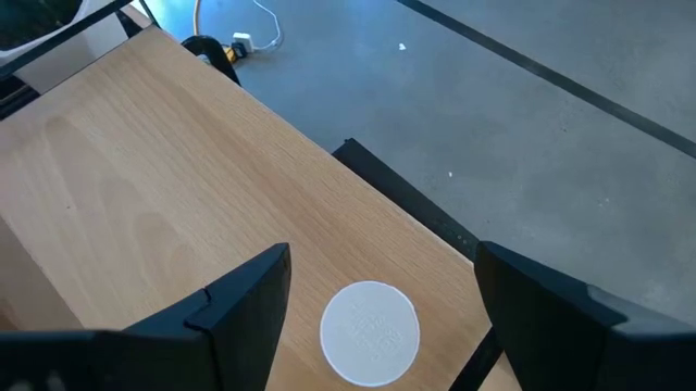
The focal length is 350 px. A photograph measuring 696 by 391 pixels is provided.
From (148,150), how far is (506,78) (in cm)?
166.4

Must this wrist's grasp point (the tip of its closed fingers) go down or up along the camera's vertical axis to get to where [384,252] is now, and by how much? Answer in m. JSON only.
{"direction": "down", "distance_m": 0.020}

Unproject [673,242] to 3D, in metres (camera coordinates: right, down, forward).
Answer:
(1.154, 0.172, 1.266)

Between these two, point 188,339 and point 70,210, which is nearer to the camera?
point 188,339

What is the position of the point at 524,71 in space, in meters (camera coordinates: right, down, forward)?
(0.788, -0.578, 1.630)

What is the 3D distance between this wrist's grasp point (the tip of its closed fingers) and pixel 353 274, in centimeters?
13.1

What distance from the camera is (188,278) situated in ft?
0.77

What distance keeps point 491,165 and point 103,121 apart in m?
1.36

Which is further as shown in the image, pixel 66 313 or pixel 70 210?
pixel 70 210

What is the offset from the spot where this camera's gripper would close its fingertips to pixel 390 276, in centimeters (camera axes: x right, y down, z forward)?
(1.3, 3.5, 12.5)

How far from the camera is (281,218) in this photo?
0.829 feet

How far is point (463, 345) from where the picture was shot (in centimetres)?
21.6

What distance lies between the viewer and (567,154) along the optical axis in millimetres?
1434

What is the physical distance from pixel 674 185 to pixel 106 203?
1811 millimetres

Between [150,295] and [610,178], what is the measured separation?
5.346 feet

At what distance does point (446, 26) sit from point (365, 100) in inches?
24.42

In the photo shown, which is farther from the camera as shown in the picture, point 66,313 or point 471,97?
point 471,97

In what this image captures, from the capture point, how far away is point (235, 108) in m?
0.30

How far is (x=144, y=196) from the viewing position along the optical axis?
10.34 inches

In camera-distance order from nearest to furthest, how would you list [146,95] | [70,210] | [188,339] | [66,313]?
1. [188,339]
2. [66,313]
3. [70,210]
4. [146,95]

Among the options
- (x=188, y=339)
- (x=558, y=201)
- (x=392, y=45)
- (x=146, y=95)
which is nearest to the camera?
(x=188, y=339)

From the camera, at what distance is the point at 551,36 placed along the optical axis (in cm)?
172.2

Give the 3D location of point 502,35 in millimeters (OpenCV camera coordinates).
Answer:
(731, -792, 1733)

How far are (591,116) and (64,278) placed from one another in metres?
1.81

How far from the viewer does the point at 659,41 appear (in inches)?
66.68

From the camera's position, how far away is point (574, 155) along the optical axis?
56.31 inches

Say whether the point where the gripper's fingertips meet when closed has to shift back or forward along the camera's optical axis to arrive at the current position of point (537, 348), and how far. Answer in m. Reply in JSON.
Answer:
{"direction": "back", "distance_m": 0.032}
